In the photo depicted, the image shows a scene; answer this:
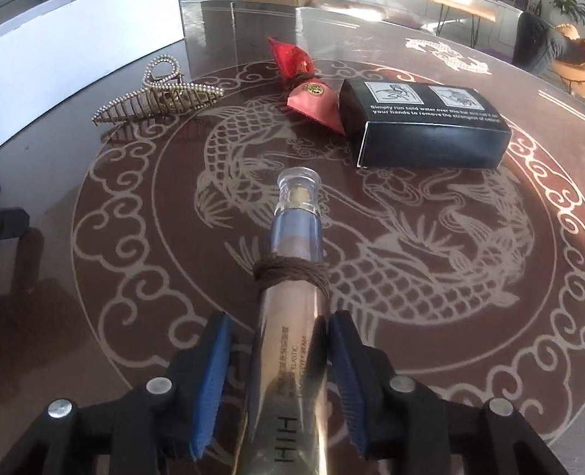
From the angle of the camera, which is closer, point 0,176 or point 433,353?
point 433,353

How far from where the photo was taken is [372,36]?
36.8 cm

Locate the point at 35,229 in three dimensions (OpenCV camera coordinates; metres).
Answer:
(-0.159, -0.005, 0.164)

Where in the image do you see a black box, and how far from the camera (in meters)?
(424, 123), 0.171 meters

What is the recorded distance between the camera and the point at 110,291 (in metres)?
0.141

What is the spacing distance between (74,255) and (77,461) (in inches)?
5.08

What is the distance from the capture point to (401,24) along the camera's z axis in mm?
2046

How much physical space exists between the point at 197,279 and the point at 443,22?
2748 millimetres

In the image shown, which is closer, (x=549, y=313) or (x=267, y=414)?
(x=267, y=414)

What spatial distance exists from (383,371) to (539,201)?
0.183m

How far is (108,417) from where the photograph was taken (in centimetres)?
6.6

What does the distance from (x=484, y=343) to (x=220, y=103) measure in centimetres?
24.0

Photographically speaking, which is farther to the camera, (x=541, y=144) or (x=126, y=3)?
(x=126, y=3)

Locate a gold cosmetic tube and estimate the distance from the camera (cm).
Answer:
(288,352), 10.7 cm

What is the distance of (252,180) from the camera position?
18.7 cm

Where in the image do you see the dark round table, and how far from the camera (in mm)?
[517,325], 129 mm

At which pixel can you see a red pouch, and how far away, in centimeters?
(307, 90), 20.3 centimeters

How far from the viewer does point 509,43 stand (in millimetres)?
1803

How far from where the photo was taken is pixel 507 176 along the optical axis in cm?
19.6

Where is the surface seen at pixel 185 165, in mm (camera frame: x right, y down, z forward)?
(-65, -44, 196)

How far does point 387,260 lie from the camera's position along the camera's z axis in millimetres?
154
